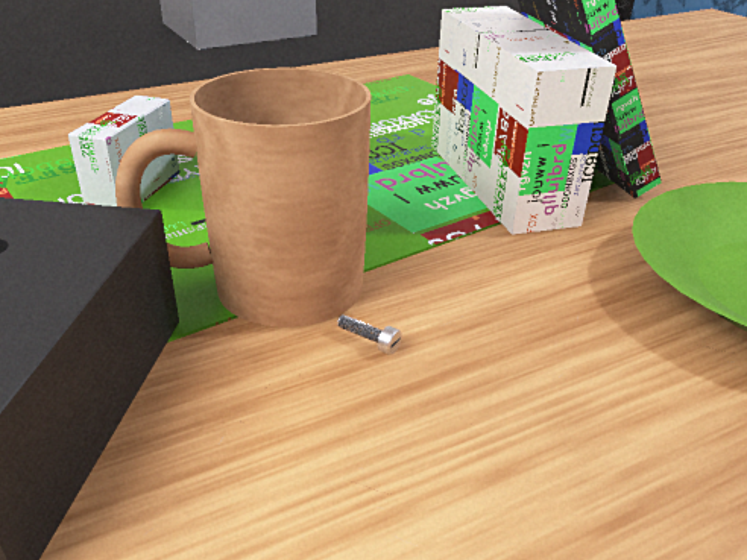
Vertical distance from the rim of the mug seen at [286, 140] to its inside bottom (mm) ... 84 mm
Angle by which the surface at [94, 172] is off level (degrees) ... 90 deg
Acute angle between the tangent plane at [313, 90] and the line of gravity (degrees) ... 0 deg
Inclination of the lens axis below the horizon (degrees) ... 32 deg
